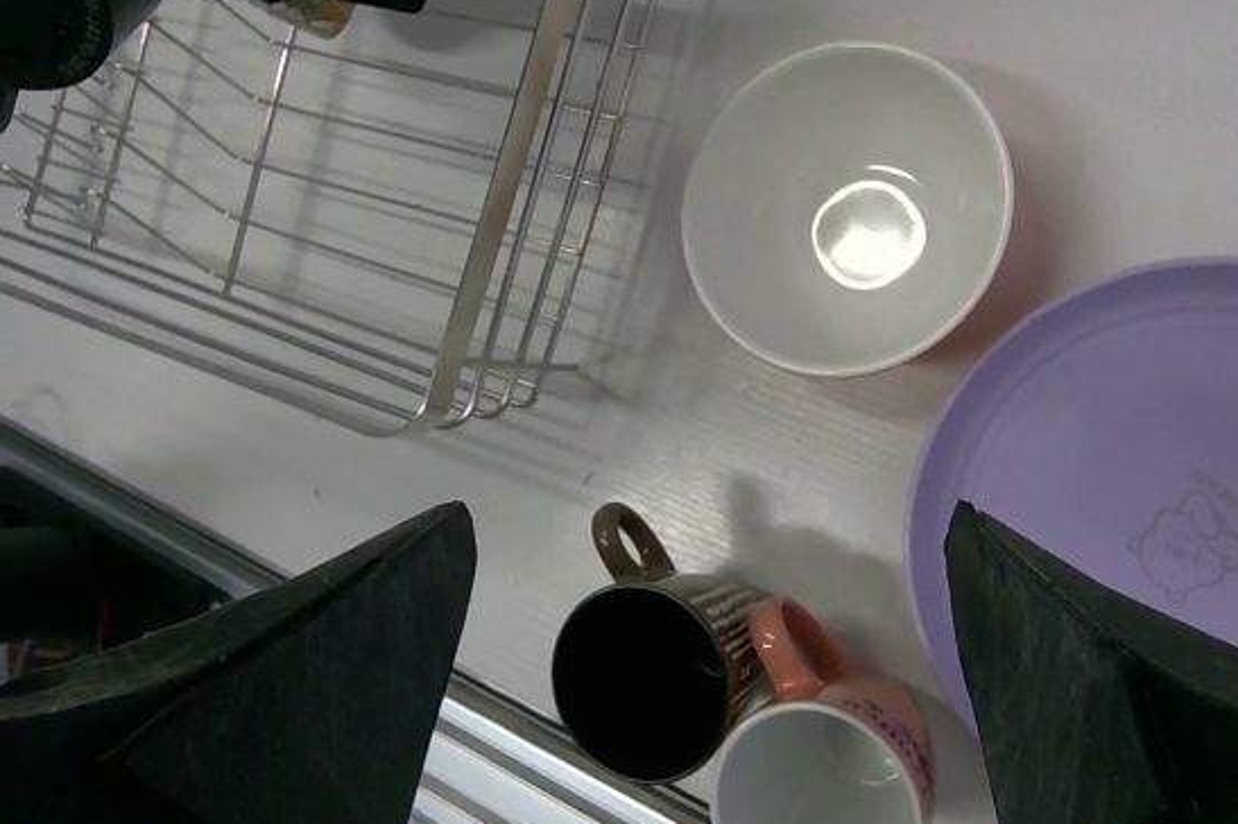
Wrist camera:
[request] How broad is the white bowl near (x=847, y=193)?
[reply] 11.7 cm
[request] please estimate depth for the dark cup near (x=657, y=668)
[reply] 34.4 cm
[request] Please determine how far apart the lilac plate near (x=1214, y=433) and the dish rack near (x=345, y=222) are.
[reply] 41.3 cm
[request] Tell me the distance from the viewpoint to the white bowl near (x=847, y=193).
[reply] 36.1 cm
[request] closest to cam between the lilac plate near (x=1214, y=433) and the dish rack near (x=345, y=222)?
[reply] the lilac plate
